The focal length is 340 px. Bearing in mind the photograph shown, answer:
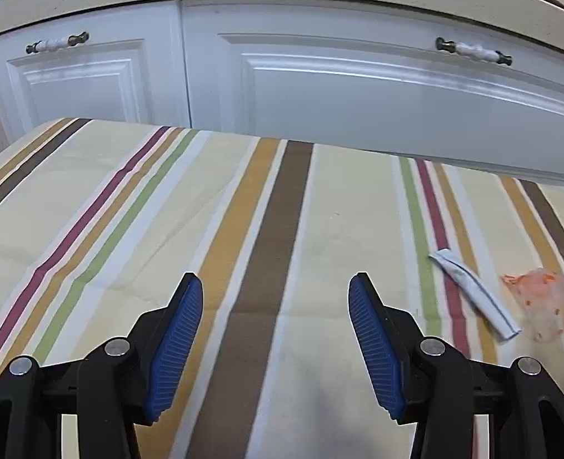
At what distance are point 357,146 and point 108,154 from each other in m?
0.341

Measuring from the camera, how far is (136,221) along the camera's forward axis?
0.903 ft

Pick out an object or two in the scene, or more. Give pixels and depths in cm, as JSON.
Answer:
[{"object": "white packet", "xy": [476, 294], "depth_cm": 21.6}, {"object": "wrapper", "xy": [548, 305], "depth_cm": 21.0}, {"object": "striped tablecloth", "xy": [109, 260], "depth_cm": 24.1}]

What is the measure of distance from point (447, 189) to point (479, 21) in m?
0.236

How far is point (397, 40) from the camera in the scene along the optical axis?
0.372m

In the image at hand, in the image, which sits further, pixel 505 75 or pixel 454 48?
pixel 505 75

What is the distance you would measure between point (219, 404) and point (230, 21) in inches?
16.34

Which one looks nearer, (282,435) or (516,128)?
(282,435)

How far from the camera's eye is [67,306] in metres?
0.205

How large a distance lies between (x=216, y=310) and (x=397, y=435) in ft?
0.446

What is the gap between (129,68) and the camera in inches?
16.18

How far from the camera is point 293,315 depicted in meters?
0.216

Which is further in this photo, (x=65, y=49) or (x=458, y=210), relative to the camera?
(x=65, y=49)

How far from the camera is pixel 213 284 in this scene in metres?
0.232

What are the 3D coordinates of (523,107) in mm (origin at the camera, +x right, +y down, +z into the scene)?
(378, -178, 410)

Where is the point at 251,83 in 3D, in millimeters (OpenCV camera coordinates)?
(-41, -198, 437)

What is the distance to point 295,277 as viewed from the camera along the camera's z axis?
0.239 metres

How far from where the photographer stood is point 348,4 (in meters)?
0.345
